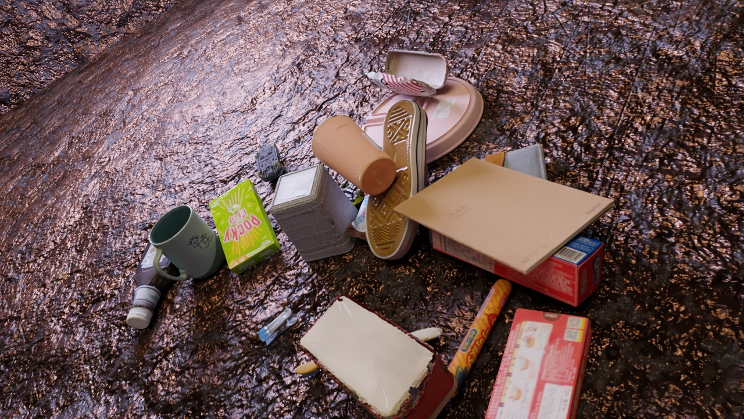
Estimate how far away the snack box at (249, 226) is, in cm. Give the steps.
Edges: (227, 191), (257, 263)
Physical size ≈ 13.1 cm
Size in pixels = sqrt((257 - 227)^2 + (263 - 191)^2) = 78 px
Focal length ≈ 530 px
Distance = focal length * physical size / size in pixels = 530 * 13.1 / 78 = 89.0 cm
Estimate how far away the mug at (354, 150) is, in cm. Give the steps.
Edges: (319, 124), (386, 189)
Physical size ≈ 13.1 cm
Size in pixels = sqrt((386 - 319)^2 + (189 - 124)^2) = 93 px
Distance = focal length * physical size / size in pixels = 530 * 13.1 / 93 = 74.7 cm
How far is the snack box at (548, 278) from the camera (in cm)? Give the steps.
Edges: (432, 247), (603, 253)
Physical size ≈ 20.0 cm
Size in pixels = sqrt((603 - 432)^2 + (253 - 247)^2) = 171 px
Distance = focal length * physical size / size in pixels = 530 * 20.0 / 171 = 62.0 cm
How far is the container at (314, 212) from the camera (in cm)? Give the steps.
Edges: (285, 173), (343, 253)
Physical size ≈ 14.7 cm
Size in pixels = sqrt((343 - 285)^2 + (253 - 173)^2) = 99 px
Distance = focal length * physical size / size in pixels = 530 * 14.7 / 99 = 78.7 cm
